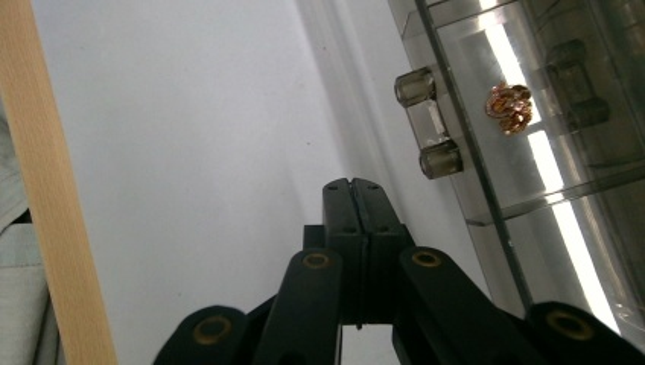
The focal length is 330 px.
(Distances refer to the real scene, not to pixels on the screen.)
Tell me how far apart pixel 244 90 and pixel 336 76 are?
44 millimetres

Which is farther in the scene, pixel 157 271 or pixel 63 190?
pixel 63 190

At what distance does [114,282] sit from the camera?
0.153 m

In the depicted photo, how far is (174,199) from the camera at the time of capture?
15.4 centimetres

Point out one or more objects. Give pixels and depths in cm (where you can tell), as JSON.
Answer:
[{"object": "small coppery trinket", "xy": [510, 105], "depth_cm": 11.7}, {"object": "clear handle", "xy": [428, 122]}]

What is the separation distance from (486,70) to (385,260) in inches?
4.77

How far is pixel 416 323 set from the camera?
0.226 feet

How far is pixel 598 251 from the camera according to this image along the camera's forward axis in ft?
0.478

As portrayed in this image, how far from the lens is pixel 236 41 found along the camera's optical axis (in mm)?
158

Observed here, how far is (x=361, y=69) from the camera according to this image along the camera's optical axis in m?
0.155

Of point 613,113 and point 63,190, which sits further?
point 63,190

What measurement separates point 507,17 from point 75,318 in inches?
10.37

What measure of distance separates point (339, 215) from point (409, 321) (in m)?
0.030

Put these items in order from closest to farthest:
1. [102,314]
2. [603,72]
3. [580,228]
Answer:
[603,72] → [580,228] → [102,314]

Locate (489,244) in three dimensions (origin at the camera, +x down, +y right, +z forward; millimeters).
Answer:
(27, 75, 147)

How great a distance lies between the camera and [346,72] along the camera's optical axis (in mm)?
156

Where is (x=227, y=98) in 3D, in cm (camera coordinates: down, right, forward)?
(-4.1, -4.4, 15.7)

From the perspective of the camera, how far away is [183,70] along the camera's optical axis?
15.8 cm
